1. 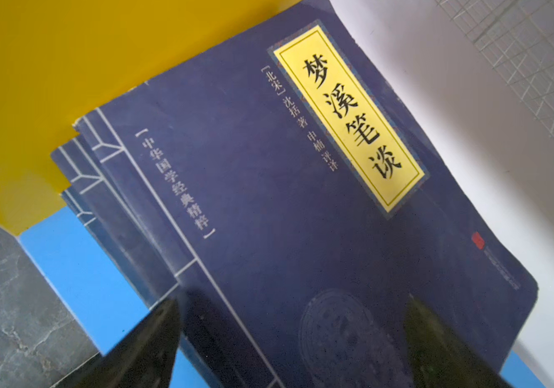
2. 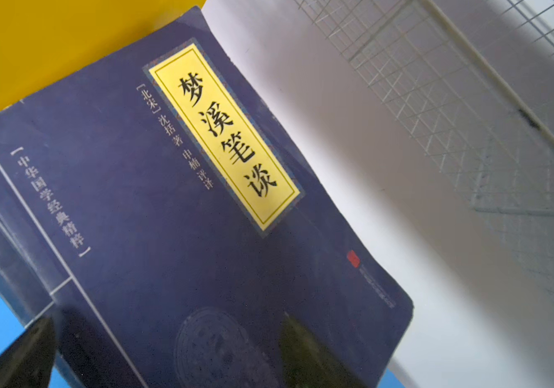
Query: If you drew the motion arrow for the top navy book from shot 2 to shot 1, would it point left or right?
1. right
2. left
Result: 1
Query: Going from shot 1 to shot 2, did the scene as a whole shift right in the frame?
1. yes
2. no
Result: 2
